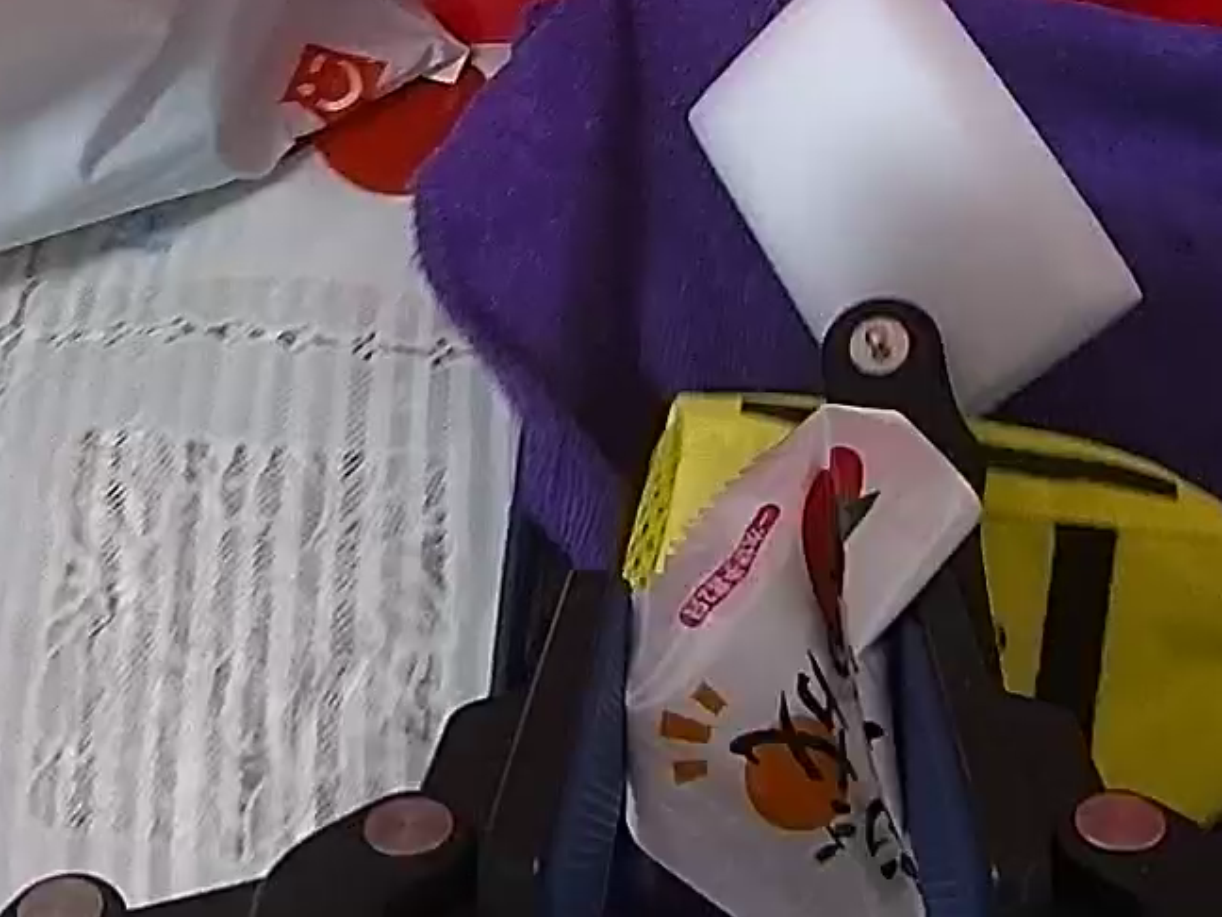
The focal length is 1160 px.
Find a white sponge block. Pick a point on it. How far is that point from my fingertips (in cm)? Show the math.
Where the fingertips would meet: at (755, 614), depth ≈ 13.1 cm
White sponge block: at (864, 136), depth ≈ 20.9 cm
Ahead = object depth - fingertip depth = 20.9 - 13.1 = 7.8 cm
Right of the fingertips ≈ 2.0 cm
Down from the fingertips ≈ -6.7 cm
Distance = sqrt(ahead^2 + right^2 + down^2) = sqrt(7.8^2 + 2.0^2 + (-6.7)^2) = 10.5 cm
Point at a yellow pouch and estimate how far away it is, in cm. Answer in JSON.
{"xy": [1136, 614], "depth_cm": 18.1}
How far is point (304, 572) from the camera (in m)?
0.197
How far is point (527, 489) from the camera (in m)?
0.175
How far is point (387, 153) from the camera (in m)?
0.247
